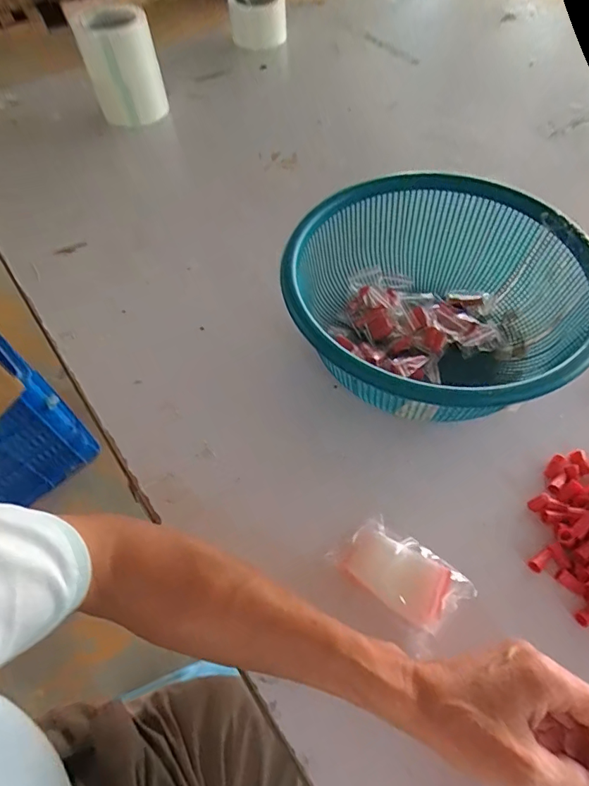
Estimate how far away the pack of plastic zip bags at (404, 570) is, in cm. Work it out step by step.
Opposite edges: (352, 535), (453, 612)
Actual size: about 10.2 cm
Apparent size = sqrt((453 - 352)^2 + (612 - 535)^2) = 127 px
Focal length: about 450 px
Depth = focal length * actual size / apparent size = 450 * 10.2 / 127 = 36.1 cm
